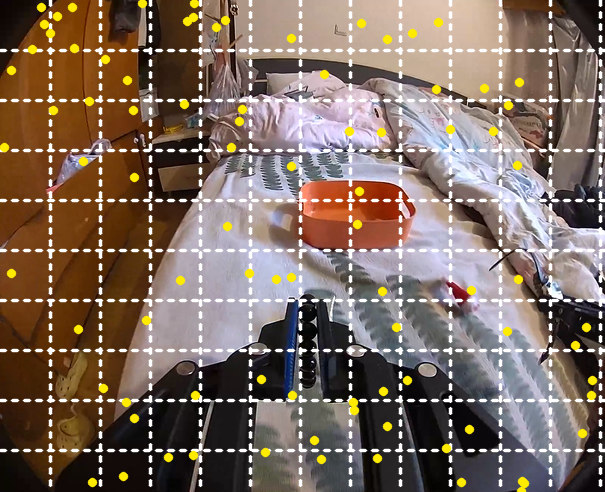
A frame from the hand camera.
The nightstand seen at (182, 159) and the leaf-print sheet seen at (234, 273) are 1.197 m apart.
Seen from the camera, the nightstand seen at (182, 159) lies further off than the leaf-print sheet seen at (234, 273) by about 0.858 m.
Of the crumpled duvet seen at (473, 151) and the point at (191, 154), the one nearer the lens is the crumpled duvet seen at (473, 151).
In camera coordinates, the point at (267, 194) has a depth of 0.516 m.
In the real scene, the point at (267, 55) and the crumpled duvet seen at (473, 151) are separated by 1.354 m, point to point.
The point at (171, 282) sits 0.321 m from the camera.
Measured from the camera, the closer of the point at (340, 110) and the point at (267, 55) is the point at (340, 110).
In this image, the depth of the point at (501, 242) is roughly 0.383 m.
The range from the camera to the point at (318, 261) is 0.358 m.
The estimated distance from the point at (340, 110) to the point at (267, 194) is 0.579 m.
